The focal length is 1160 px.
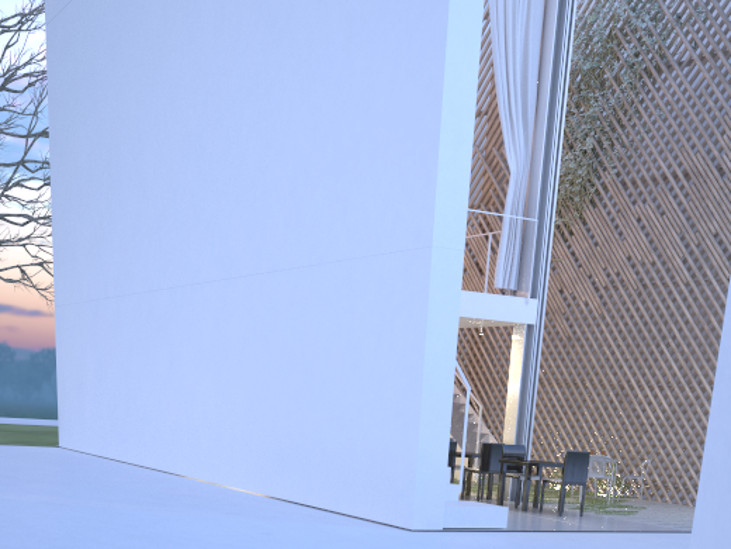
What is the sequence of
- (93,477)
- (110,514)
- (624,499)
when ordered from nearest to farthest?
1. (110,514)
2. (93,477)
3. (624,499)

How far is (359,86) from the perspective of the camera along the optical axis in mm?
7343

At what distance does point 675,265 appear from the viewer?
1032 centimetres

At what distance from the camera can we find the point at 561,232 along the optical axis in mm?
11529

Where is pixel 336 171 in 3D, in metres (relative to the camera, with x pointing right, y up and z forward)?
(-0.16, 0.52, 7.51)

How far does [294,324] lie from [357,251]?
2.90ft

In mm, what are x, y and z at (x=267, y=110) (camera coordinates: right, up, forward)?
(-608, 913, 8445)

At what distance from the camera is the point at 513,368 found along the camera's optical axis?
29.8ft

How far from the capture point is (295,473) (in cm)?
771

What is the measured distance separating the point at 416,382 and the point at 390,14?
1.81 meters

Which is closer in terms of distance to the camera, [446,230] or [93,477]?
[446,230]

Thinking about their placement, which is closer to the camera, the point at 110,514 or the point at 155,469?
the point at 110,514

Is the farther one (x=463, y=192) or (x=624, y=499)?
(x=624, y=499)

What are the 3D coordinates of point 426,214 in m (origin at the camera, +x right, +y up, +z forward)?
(0.31, 0.27, 6.56)

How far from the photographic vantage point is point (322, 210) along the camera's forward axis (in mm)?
7637

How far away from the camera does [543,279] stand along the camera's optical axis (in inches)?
358

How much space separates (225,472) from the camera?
8782mm

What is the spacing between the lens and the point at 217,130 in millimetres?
9208

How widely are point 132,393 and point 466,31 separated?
5254 mm

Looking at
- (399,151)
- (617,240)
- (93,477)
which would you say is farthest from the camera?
(617,240)

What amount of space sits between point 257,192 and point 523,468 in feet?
8.22

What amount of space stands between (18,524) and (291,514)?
1814mm

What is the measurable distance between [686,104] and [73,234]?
18.8 ft
